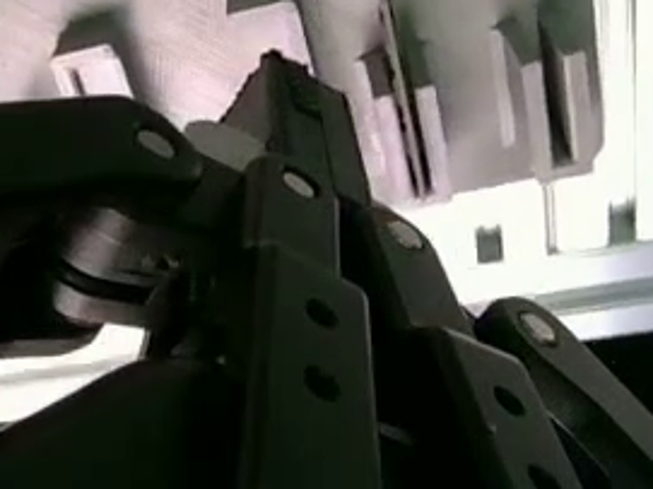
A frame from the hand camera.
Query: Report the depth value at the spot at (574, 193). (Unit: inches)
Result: It's about 11.4 in away.
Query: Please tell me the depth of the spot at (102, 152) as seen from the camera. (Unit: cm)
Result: Its depth is about 10.8 cm.
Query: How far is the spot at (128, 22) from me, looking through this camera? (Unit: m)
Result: Roughly 0.242 m.
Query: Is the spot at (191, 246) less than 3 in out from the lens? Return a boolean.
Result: false
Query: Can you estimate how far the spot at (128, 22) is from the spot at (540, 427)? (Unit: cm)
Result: Roughly 17.7 cm in a straight line.
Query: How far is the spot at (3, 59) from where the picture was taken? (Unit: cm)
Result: 24.6 cm from the camera.
